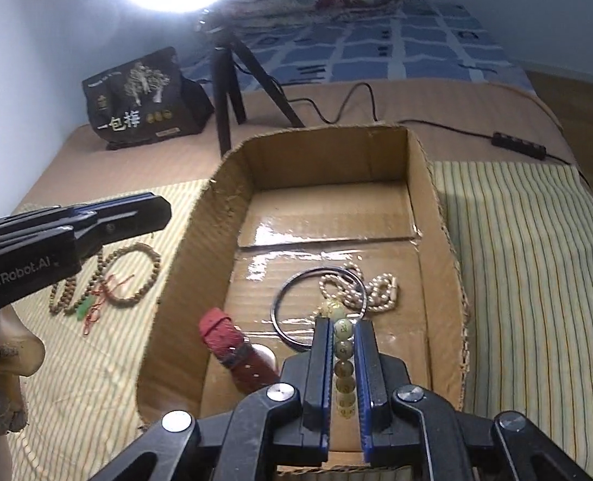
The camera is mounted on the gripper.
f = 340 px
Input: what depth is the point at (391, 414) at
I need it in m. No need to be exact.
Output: approximately 0.07 metres
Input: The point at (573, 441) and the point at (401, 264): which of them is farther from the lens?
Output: the point at (401, 264)
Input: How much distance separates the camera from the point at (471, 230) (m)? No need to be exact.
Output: approximately 0.26 metres
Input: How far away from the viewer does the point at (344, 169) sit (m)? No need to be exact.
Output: approximately 0.32 metres
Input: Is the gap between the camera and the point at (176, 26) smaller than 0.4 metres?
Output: no
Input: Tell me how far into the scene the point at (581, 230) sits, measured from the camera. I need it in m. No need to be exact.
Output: approximately 0.22 metres
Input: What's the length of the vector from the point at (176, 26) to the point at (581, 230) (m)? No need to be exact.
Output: approximately 1.27 metres
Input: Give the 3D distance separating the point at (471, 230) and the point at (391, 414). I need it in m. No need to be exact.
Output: approximately 0.23 metres
